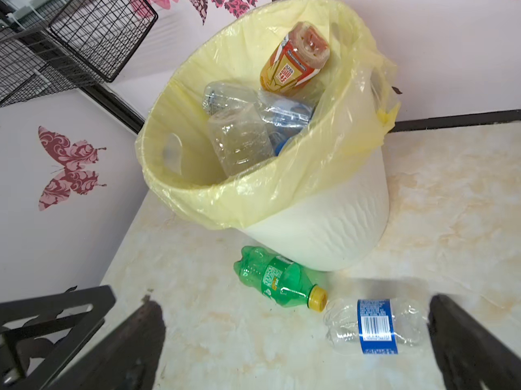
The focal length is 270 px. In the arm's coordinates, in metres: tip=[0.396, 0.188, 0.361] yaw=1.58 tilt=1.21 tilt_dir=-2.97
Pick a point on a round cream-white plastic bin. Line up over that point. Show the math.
Round cream-white plastic bin: at (330, 228)
Spot straight below the gripper: (407, 378)
Gap right in the image ≈ -0.035 m
Gap up in the image ≈ 0.123 m
Image right, in the arm's axes = (cos(yaw), sin(yaw)) = (cos(1.58), sin(1.58)) = (-0.009, 1.000)
Image up, in the arm's axes = (-sin(yaw), cos(yaw)) = (-1.000, -0.009)
Move = gap right × image right + gap up × image up = -0.035 × (-0.009, 1.000) + 0.123 × (-1.000, -0.009) = (-0.123, -0.036) m
Goal = tip + move = (0.396, 0.188) + (-0.123, -0.036) = (0.273, 0.152) m
Length of the move = √((-0.123)² + (-0.036)²) = 0.128 m
Lined up before the move (within 0.02 m)? 0.128 ≥ 0.02, so no
